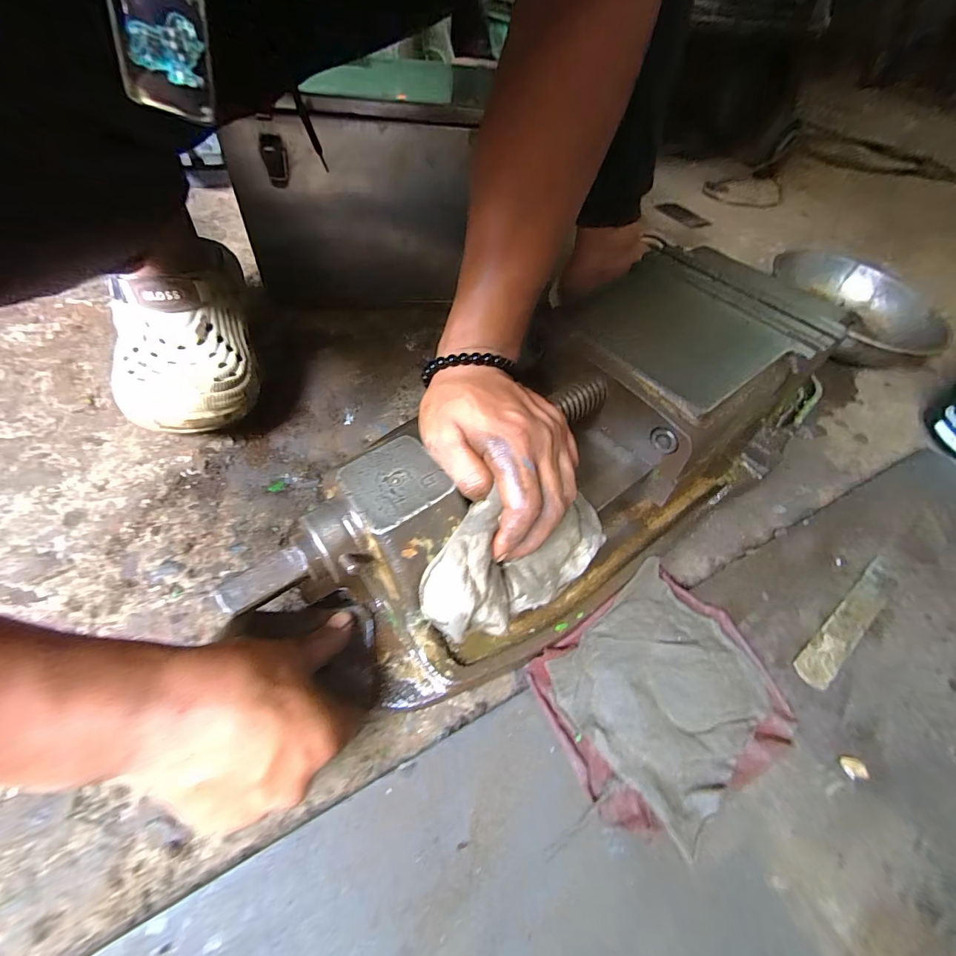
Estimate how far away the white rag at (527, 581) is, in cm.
26.5
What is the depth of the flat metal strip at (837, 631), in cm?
34.0
